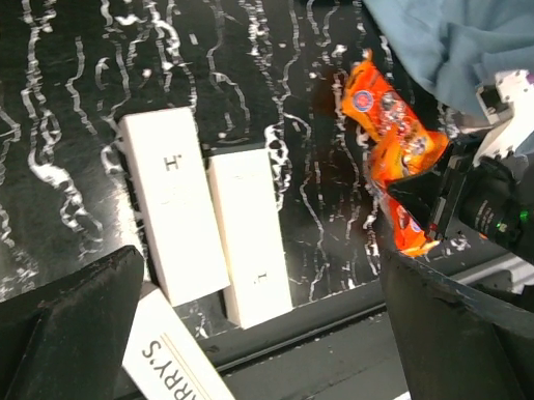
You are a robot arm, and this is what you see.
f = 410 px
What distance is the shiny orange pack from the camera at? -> 20.3 inches
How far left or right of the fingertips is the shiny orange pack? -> Right 7.5 inches
